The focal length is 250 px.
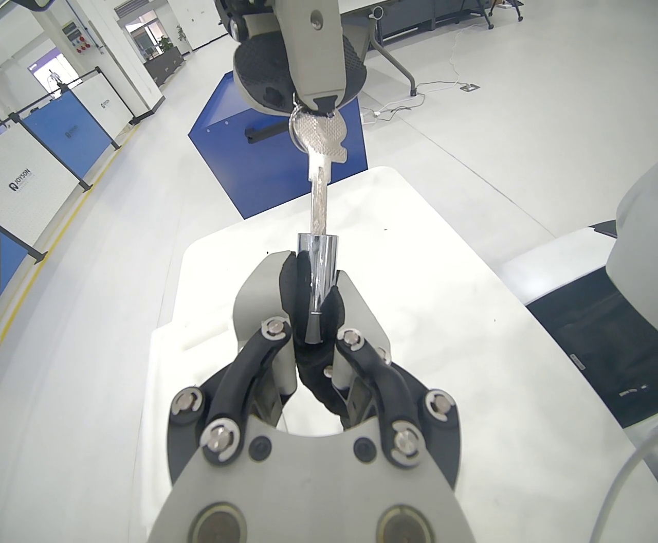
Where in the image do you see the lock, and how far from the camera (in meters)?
(319, 268), 0.104 meters

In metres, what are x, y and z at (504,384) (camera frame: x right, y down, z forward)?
(0.233, 0.134, 0.291)

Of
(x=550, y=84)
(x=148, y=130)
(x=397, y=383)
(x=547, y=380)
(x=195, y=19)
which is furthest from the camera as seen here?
(x=195, y=19)

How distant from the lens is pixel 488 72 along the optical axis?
211.0 centimetres

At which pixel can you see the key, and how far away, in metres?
(319,136), 0.108 metres

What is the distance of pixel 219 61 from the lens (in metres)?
5.105

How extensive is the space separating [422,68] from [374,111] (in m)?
0.996

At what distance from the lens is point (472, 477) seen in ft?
0.815

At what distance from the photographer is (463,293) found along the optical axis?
37.6cm

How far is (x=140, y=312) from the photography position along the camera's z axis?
1.494 metres

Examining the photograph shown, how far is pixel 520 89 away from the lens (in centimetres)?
181.5

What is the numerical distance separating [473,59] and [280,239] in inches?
128.00

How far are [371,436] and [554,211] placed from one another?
63.86 inches

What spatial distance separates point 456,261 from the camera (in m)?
0.412

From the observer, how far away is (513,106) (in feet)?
5.606

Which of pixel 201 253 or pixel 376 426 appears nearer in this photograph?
pixel 376 426

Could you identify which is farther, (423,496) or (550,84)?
(550,84)

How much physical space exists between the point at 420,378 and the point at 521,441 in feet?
0.402

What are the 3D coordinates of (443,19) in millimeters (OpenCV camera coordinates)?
(1862, -3699, 3232)
